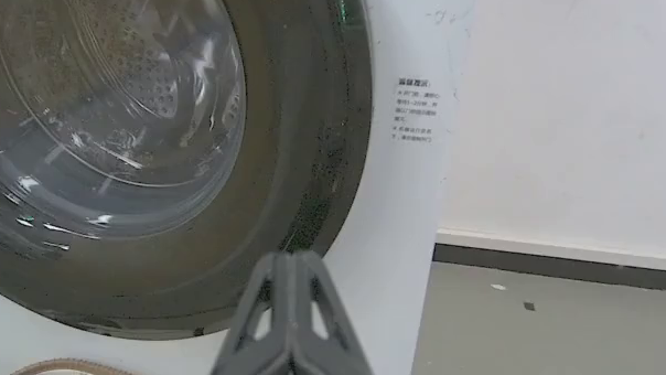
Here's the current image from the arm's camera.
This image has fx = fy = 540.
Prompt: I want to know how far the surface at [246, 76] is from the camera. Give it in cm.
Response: Maybe 40.1 cm.

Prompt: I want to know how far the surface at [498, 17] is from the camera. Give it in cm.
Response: Maybe 86.2 cm.

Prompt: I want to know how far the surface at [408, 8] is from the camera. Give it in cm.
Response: Maybe 37.7 cm.

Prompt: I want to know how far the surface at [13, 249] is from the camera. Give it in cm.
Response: Maybe 50.2 cm.

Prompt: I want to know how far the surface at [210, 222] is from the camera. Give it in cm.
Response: Maybe 46.7 cm.

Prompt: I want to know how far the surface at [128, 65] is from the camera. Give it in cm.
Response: Maybe 47.5 cm.

